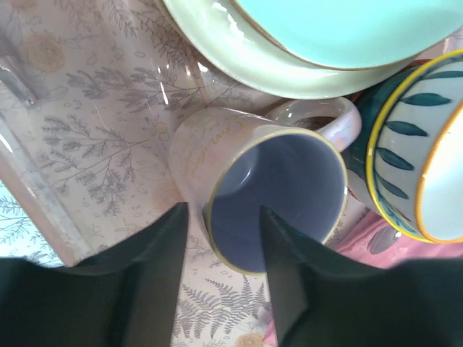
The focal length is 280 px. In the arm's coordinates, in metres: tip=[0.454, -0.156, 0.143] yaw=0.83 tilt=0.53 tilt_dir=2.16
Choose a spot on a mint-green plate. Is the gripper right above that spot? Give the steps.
Mint-green plate: pixel (338, 34)
Going straight down, the gripper lands at: (206, 149)
Error right in the picture ≈ 0.071 m
Error up in the picture ≈ 0.090 m
Picture right, in the arm's axes = (cos(yaw), sin(yaw)) = (cos(0.83), sin(0.83)) = (0.675, 0.738)
Picture up, in the arm's axes = (-sin(yaw), cos(yaw)) = (-0.738, 0.675)
Move = error right × picture right + error up × picture up = 0.071 × (0.675, 0.738) + 0.090 × (-0.738, 0.675) = (-0.018, 0.113) m
Goal = tip + move = (0.454, -0.156) + (-0.018, 0.113) = (0.436, -0.043) m
Distance to move = √((-0.018)² + 0.113²) = 0.114 m
Lined up (within 0.02 m)? 0.114 ≥ 0.02, so no
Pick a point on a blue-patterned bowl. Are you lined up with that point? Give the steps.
Blue-patterned bowl: pixel (414, 168)
Going straight down, the gripper lands at: (206, 149)
Error right in the picture ≈ 0.095 m
Error up in the picture ≈ 0.025 m, ignoring height (the point only appears below the landing spot because of the viewpoint)
Picture right, in the arm's axes = (cos(yaw), sin(yaw)) = (cos(0.83), sin(0.83)) = (0.675, 0.738)
Picture up, in the arm's axes = (-sin(yaw), cos(yaw)) = (-0.738, 0.675)
Move = error right × picture right + error up × picture up = 0.095 × (0.675, 0.738) + 0.025 × (-0.738, 0.675) = (0.046, 0.087) m
Goal = tip + move = (0.454, -0.156) + (0.046, 0.087) = (0.500, -0.069) m
Distance to move = √(0.046² + 0.087²) = 0.098 m
Lined up (within 0.02 m)? 0.098 ≥ 0.02, so no
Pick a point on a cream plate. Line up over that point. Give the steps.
Cream plate: pixel (213, 25)
Going straight down, the gripper lands at: (206, 149)
Error right in the picture ≈ 0.001 m
Error up in the picture ≈ 0.095 m
Picture right, in the arm's axes = (cos(yaw), sin(yaw)) = (cos(0.83), sin(0.83)) = (0.675, 0.738)
Picture up, in the arm's axes = (-sin(yaw), cos(yaw)) = (-0.738, 0.675)
Move = error right × picture right + error up × picture up = 0.001 × (0.675, 0.738) + 0.095 × (-0.738, 0.675) = (-0.069, 0.065) m
Goal = tip + move = (0.454, -0.156) + (-0.069, 0.065) = (0.385, -0.091) m
Distance to move = √((-0.069)² + 0.065²) = 0.095 m
Lined up before the move (within 0.02 m)? 0.095 ≥ 0.02, so no
